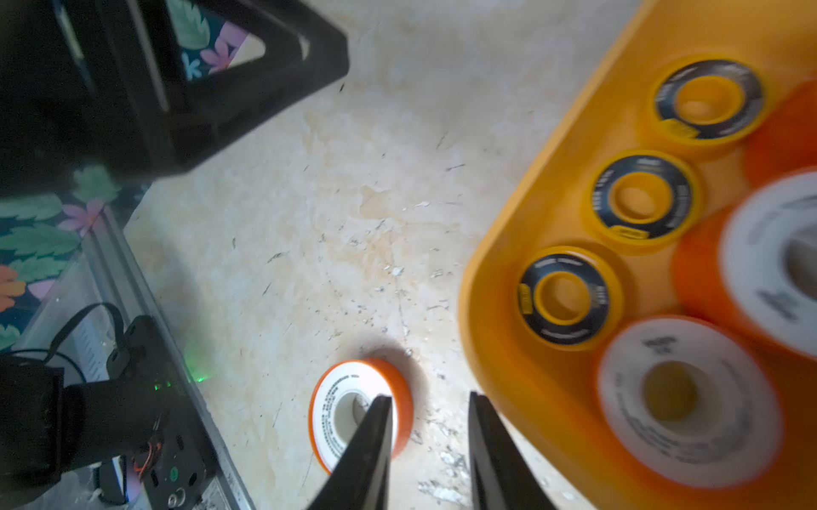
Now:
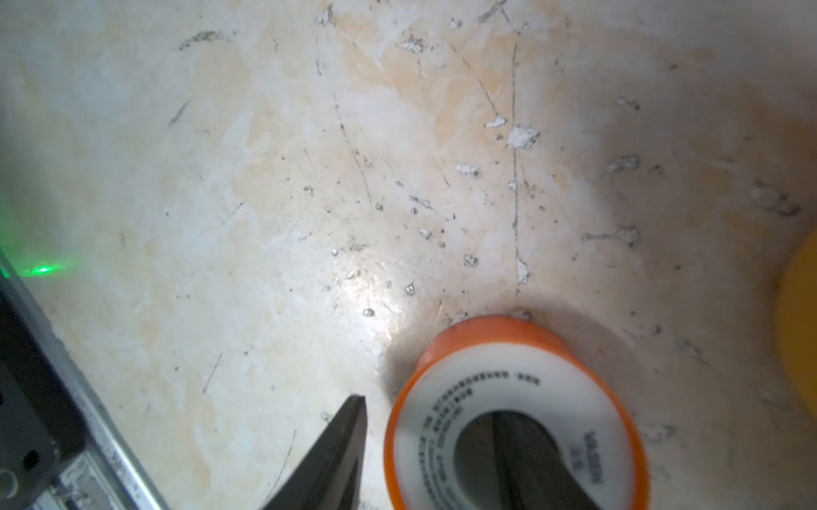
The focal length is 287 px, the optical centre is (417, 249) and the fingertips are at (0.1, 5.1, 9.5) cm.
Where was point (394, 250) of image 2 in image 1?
[353, 331]
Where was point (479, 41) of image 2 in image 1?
[377, 237]
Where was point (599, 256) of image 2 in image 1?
[435, 316]
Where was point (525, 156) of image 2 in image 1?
[399, 278]
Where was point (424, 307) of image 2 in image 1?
[368, 356]
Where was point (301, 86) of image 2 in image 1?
[313, 268]
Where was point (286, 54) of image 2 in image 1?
[307, 256]
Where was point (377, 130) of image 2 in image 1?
[343, 279]
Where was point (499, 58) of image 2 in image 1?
[385, 241]
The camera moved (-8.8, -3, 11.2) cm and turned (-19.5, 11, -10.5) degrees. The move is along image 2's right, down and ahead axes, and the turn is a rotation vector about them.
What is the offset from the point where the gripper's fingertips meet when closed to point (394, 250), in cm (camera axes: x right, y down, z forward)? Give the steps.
Same point in image 1: (353, 331)
Lens distortion: small
Without the rotation = (353, 331) rotated by (19.5, -11, 10.5) degrees = (289, 215)
Disparity in x = 289 - 394 = -105 px
Pixels from centre = 289 - 417 = -128 px
Depth = (focal length * move right - pixels from centre * move ahead) / disparity = (287 * (-8.8) - (-128) * 11.2) / (-105) = (-2525.6 - (-1433.6)) / (-105) = -1092 / (-105) = 10.4 cm
Right of the camera = (x - centre x) * depth / focal length = (394 - 417) * 10.4 / 287 = -0.8 cm
Down from the camera = (y - centre y) * depth / focal length = (250 - 249) * 10.4 / 287 = 0.0 cm
From the fingertips = (right, down, depth) - fingertips = (-0.8, 0.0, 10.4) - (0.1, 5.1, 9.5) = (-0.9, -5.1, 0.9) cm
Would the fingertips close on that exact spot? no
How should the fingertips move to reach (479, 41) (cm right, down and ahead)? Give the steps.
Same point in image 1: (377, 237)
Lens distortion: small
Without the rotation = (377, 237) rotated by (19.5, -11, 10.5) degrees = (325, 117)
Disparity in x = 325 - 479 = -154 px
Pixels from centre = 325 - 417 = -92 px
Depth = (focal length * move right - pixels from centre * move ahead) / disparity = (287 * (-8.8) - (-92) * 11.2) / (-154) = (-2525.6 - (-1030.4)) / (-154) = -1495.2 / (-154) = 9.7 cm
Right of the camera: about 2.1 cm
Down from the camera: about -6.6 cm
From the fingertips = (right, down, depth) - fingertips = (2.1, -6.6, 9.7) - (0.1, 5.1, 9.5) = (2.0, -11.7, 0.2) cm
Would the fingertips close on that exact spot? no
